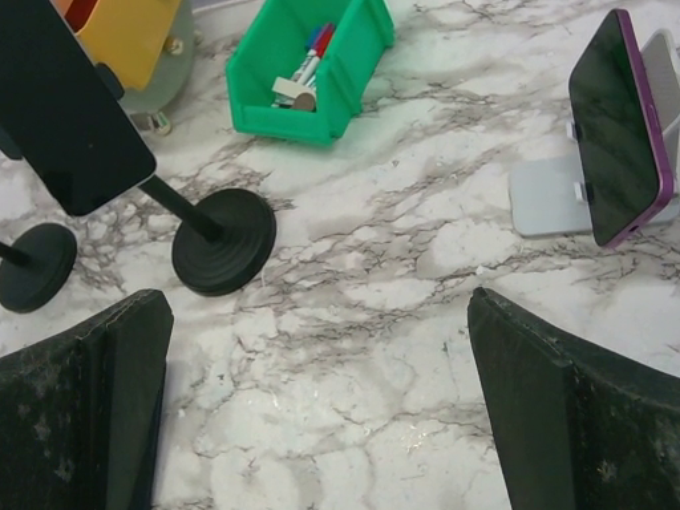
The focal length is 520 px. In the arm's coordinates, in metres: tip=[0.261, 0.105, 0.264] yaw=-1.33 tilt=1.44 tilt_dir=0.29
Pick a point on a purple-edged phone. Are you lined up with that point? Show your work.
Purple-edged phone: pixel (628, 174)
Spot straight below the gripper: (475, 446)
Error right in the picture ≈ 0.124 m
Error up in the picture ≈ 0.122 m
Picture right, in the arm's axes = (cos(yaw), sin(yaw)) = (cos(-1.33), sin(-1.33)) = (0.238, -0.971)
Picture up, in the arm's axes = (-sin(yaw), cos(yaw)) = (0.971, 0.238)
Move = error right × picture right + error up × picture up = 0.124 × (0.238, -0.971) + 0.122 × (0.971, 0.238) = (0.148, -0.091) m
New position = tip + move = (0.261, 0.105) + (0.148, -0.091) = (0.409, 0.014) m
Length of the move = √(0.148² + (-0.091)²) = 0.174 m
Lined up (within 0.02 m)? 0.174 ≥ 0.02, so no
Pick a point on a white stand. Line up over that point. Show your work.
White stand: pixel (546, 187)
Spot straight below the gripper: (475, 446)
Error right in the picture ≈ 0.084 m
Error up in the picture ≈ 0.180 m
Picture right, in the arm's axes = (cos(yaw), sin(yaw)) = (cos(-1.33), sin(-1.33)) = (0.238, -0.971)
Picture up, in the arm's axes = (-sin(yaw), cos(yaw)) = (0.971, 0.238)
Move = error right × picture right + error up × picture up = 0.084 × (0.238, -0.971) + 0.180 × (0.971, 0.238) = (0.195, -0.039) m
New position = tip + move = (0.261, 0.105) + (0.195, -0.039) = (0.456, 0.066) m
Length of the move = √(0.195² + (-0.039)²) = 0.199 m
Lined up before moving (within 0.02 m)? 0.199 ≥ 0.02, so no
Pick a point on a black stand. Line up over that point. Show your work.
Black stand: pixel (223, 241)
Spot straight below the gripper: (475, 446)
Error right in the picture ≈ -0.202 m
Error up in the picture ≈ 0.196 m
Picture right, in the arm's axes = (cos(yaw), sin(yaw)) = (cos(-1.33), sin(-1.33)) = (0.238, -0.971)
Picture up, in the arm's axes = (-sin(yaw), cos(yaw)) = (0.971, 0.238)
Move = error right × picture right + error up × picture up = -0.202 × (0.238, -0.971) + 0.196 × (0.971, 0.238) = (0.142, 0.243) m
New position = tip + move = (0.261, 0.105) + (0.142, 0.243) = (0.403, 0.348) m
Length of the move = √(0.142² + 0.243²) = 0.281 m
Lined up before moving (within 0.02 m)? 0.281 ≥ 0.02, so no
